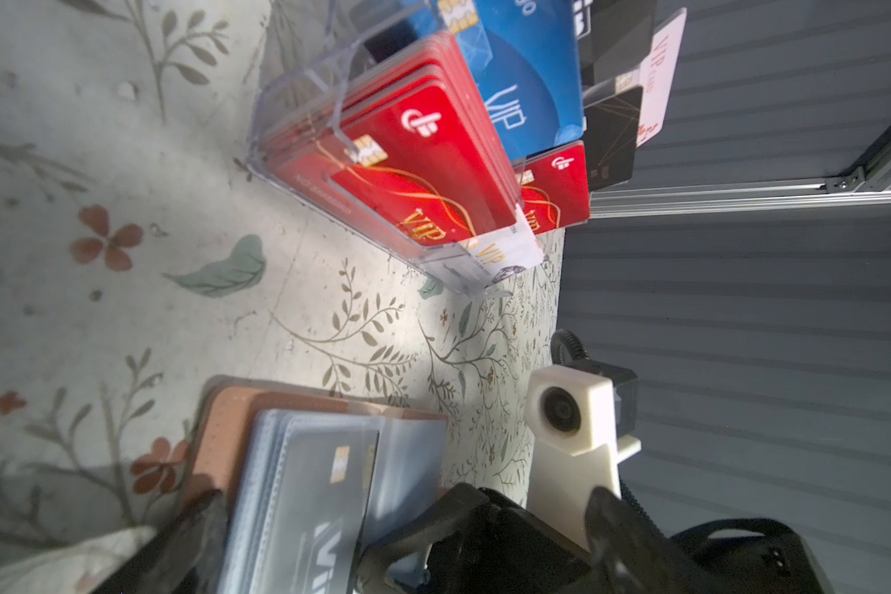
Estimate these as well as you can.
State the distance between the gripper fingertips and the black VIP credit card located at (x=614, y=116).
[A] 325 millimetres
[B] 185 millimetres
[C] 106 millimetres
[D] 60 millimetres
[B]
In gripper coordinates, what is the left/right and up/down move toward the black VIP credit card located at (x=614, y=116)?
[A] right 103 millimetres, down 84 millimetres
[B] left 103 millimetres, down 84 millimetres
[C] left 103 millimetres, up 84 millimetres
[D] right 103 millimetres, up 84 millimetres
[D]
